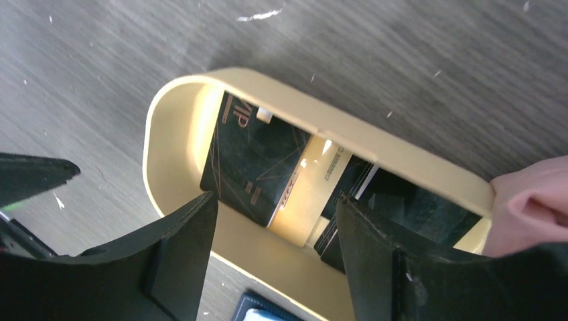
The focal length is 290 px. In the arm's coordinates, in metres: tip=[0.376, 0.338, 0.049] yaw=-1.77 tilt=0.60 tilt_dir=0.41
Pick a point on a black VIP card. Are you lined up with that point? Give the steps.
Black VIP card: at (257, 147)
Where the gripper would land if lowered straight down: (288, 181)
Offset right in the picture ≈ -0.019 m
Offset up in the picture ≈ 0.019 m
Picture right, in the arm's axes = (cos(yaw), sin(yaw)) = (cos(-1.77), sin(-1.77)) = (-0.198, -0.980)
Picture up, in the arm's axes = (-sin(yaw), cos(yaw)) = (0.980, -0.198)
Move = offset right × picture right + offset up × picture up = -0.019 × (-0.198, -0.980) + 0.019 × (0.980, -0.198) = (0.022, 0.015) m
Goal = tip + move = (0.376, 0.338) + (0.022, 0.015) = (0.398, 0.353) m
Length of the move = √(0.022² + 0.015²) = 0.027 m
Lined up (within 0.02 m)? 0.027 ≥ 0.02, so no
